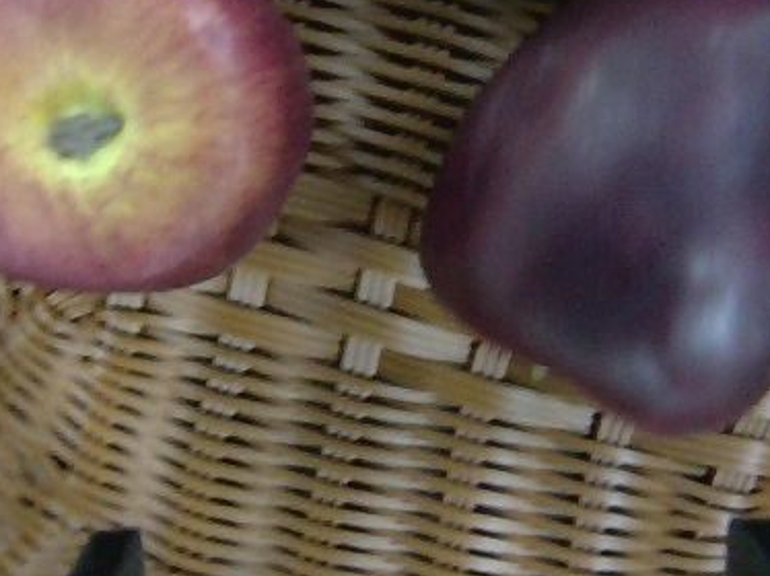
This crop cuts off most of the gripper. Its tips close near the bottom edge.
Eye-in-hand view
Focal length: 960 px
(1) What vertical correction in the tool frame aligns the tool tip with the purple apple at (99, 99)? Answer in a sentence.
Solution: Nudge it 75mm up.
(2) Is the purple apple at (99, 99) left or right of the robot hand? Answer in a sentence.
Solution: For the purple apple at (99, 99), it's left.
